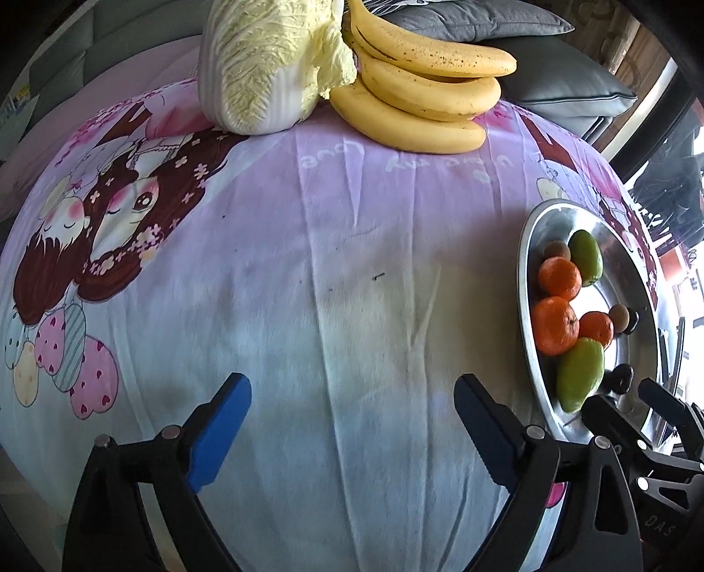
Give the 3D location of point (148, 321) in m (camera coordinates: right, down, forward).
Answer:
(-0.131, 0.012, 0.138)

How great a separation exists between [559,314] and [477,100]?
0.192 meters

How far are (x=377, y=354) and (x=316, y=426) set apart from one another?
0.168 ft

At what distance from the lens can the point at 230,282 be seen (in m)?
0.152

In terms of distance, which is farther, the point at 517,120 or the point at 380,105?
the point at 517,120

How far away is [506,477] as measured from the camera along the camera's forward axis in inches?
2.38

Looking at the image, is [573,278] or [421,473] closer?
[421,473]

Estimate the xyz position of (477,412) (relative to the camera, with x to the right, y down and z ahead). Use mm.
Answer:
(48, 41, 88)

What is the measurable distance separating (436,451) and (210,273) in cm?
17.0

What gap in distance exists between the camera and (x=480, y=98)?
0.562 feet

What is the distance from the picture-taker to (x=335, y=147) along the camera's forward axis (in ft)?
0.631

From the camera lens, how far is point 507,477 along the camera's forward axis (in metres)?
0.060

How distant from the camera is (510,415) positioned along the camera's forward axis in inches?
2.98

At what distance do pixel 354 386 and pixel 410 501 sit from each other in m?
0.075

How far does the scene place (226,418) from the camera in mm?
86

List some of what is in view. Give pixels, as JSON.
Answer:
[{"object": "bowl", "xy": [528, 246]}, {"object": "cabbage", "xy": [263, 66]}]

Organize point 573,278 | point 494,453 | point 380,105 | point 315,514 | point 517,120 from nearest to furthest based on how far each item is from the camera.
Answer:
point 494,453 < point 315,514 < point 573,278 < point 380,105 < point 517,120

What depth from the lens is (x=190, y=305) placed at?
0.145 meters
